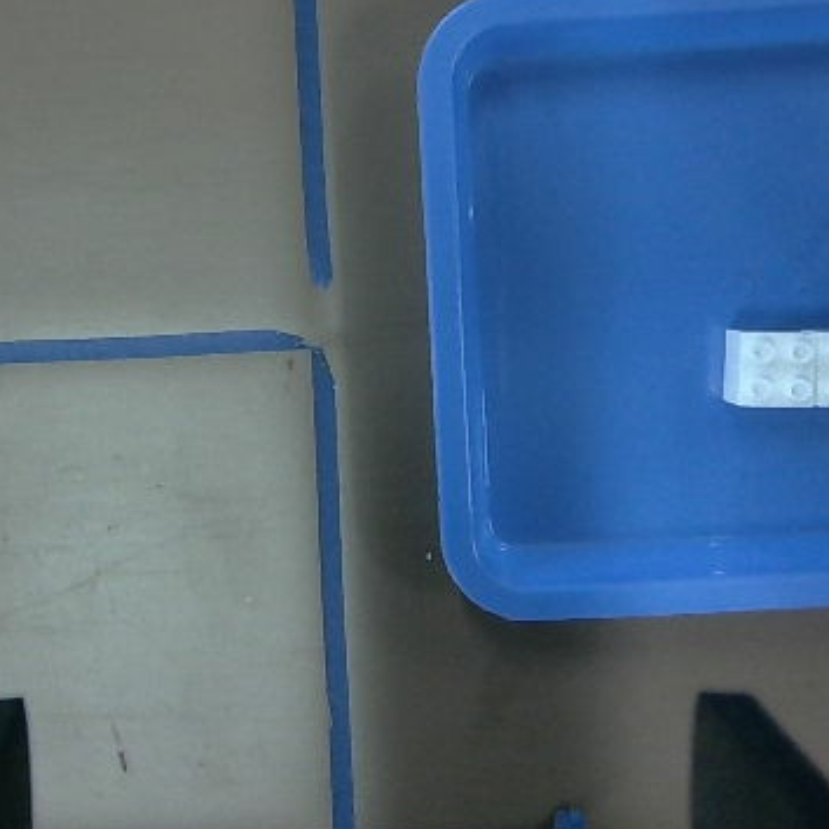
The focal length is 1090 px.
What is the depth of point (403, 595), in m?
0.502
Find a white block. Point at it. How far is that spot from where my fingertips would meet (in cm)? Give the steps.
Where the fingertips would meet: pixel (366, 707), depth ≈ 16.0 cm
White block: pixel (773, 366), depth ≈ 46.7 cm
Forward = object depth - fingertip depth = 46.7 - 16.0 = 30.7 cm
Right of the fingertips ≈ 19.9 cm
Down from the fingertips ≈ -3.7 cm
Distance = sqrt(forward^2 + right^2 + down^2) = sqrt(30.7^2 + 19.9^2 + (-3.7)^2) = 36.8 cm
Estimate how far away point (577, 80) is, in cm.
47.9
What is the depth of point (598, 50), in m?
0.473
